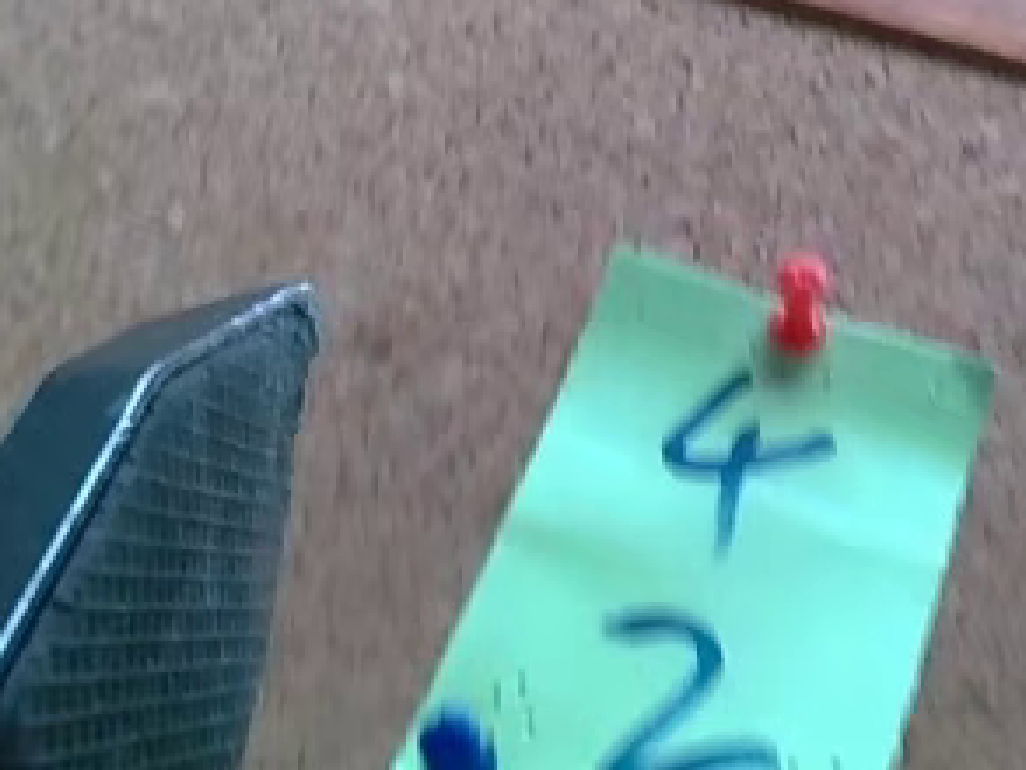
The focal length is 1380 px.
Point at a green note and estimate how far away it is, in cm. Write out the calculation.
Location: (688, 642)
Opposite edges: (492, 550), (914, 691)
Size in pixels = sqrt((914 - 492)**2 + (691 - 550)**2) = 445 px
Actual size ~ 5.1 cm
Depth = focal length * actual size / size in pixels = 1380 * 5.1 / 445 = 15.8 cm
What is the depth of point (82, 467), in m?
0.07
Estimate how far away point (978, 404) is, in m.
0.17
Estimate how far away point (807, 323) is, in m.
0.18
